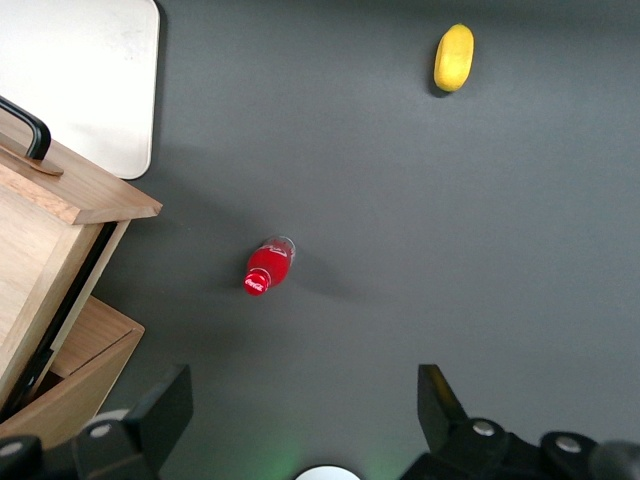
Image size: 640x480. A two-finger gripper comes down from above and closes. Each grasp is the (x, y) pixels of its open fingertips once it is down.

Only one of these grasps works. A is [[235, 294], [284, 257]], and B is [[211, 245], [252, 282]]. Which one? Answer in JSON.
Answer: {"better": "A", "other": "finger_hits_object"}

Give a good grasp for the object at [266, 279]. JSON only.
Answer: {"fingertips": [[243, 254], [285, 289]]}

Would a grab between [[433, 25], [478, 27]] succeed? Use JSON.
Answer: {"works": false, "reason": "slips"}

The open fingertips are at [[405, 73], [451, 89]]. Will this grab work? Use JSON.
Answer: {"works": false, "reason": "finger_hits_object"}

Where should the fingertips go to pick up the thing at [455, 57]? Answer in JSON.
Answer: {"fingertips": [[428, 56], [473, 63]]}

